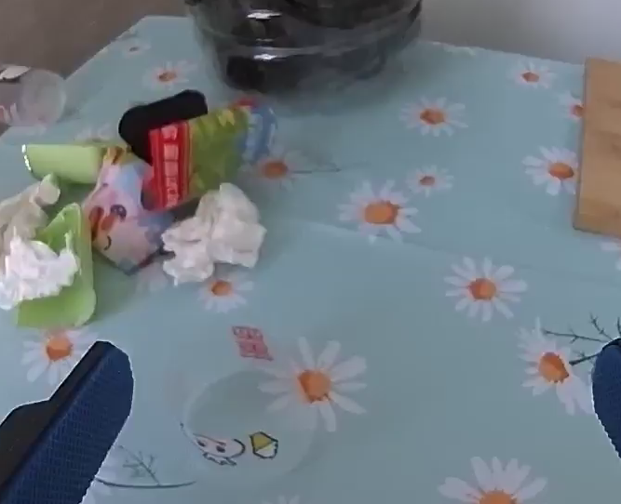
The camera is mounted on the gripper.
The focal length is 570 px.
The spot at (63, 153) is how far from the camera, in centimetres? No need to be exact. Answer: The depth is 45 centimetres.
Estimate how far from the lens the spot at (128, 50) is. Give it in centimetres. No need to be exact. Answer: About 67 centimetres.
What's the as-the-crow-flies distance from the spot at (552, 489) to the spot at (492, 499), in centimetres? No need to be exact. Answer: About 3 centimetres.
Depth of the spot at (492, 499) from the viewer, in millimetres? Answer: It's roughly 281 millimetres from the lens.
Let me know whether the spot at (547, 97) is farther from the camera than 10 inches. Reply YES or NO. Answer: YES.
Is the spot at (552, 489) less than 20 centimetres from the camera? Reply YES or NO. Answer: NO.
